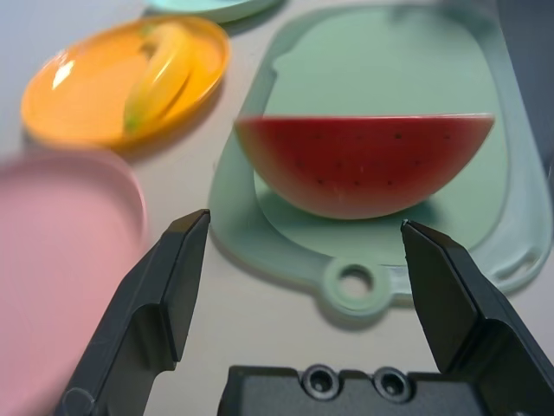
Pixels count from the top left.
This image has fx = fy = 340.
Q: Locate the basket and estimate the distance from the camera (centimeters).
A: No basket in view, so I can't say.
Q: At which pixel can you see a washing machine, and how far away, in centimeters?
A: I can't tell, because I don't see any washing machine.
Q: What's farther from the viewpoint: the watermelon wedge at [363, 165] or pixel [457, 368]?
A: the watermelon wedge at [363, 165]
